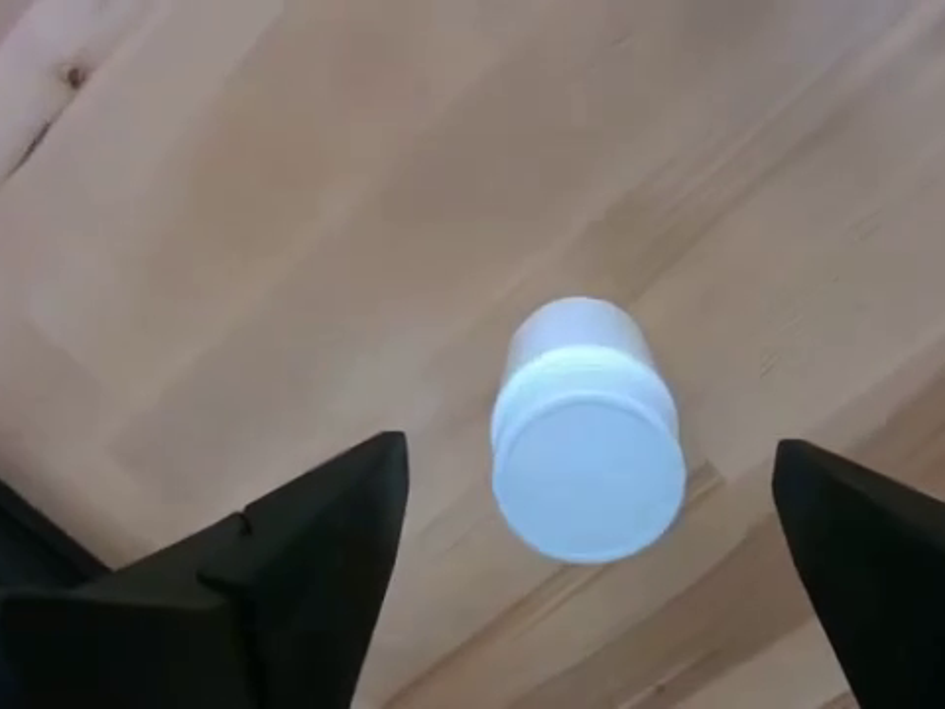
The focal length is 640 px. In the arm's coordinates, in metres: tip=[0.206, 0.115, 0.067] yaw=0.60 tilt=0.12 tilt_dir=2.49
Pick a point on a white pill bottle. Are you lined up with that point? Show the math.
White pill bottle: pixel (585, 434)
Where the gripper would land: (601, 456)
Gap right in the picture ~ -0.002 m
Gap up in the picture ~ 0.004 m
Picture right, in the arm's axes = (cos(yaw), sin(yaw)) = (cos(0.60), sin(0.60)) = (0.825, 0.565)
Picture up, in the arm's axes = (-sin(yaw), cos(yaw)) = (-0.565, 0.825)
Move = gap right * picture right + gap up * picture up = -0.002 * (0.825, 0.565) + 0.004 * (-0.565, 0.825) = (-0.004, 0.002) m
Target = tip + move = (0.206, 0.115) + (-0.004, 0.002) = (0.202, 0.117) m
Distance to move = sqrt((-0.004)**2 + 0.002**2) = 0.004 m
Lined up (within 0.02 m)? 0.004 < 0.02, so yes
